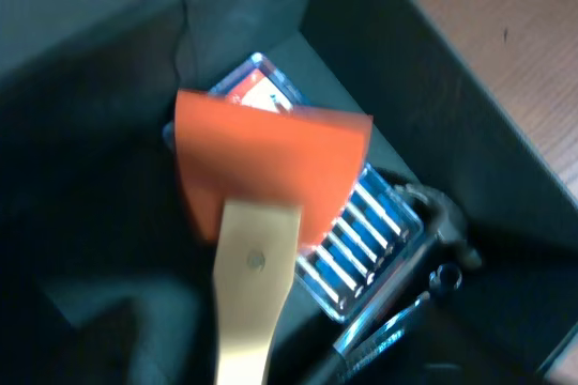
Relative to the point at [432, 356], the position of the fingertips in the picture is higher.
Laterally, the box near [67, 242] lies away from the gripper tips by 4.0 inches to the left.
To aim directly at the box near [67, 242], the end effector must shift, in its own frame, down.
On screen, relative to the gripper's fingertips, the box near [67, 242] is higher.
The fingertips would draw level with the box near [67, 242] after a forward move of 2.6 inches.
